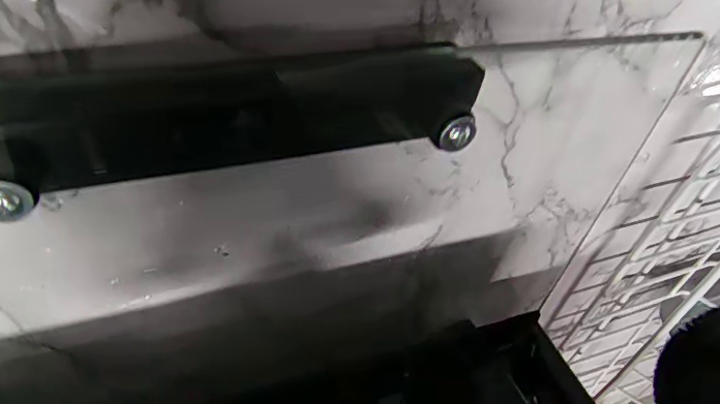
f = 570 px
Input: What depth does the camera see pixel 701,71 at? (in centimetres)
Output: 22.2
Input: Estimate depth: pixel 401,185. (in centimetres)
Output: 20.0
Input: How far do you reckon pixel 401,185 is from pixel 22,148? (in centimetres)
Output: 12.0
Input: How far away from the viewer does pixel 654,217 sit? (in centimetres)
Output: 29.2
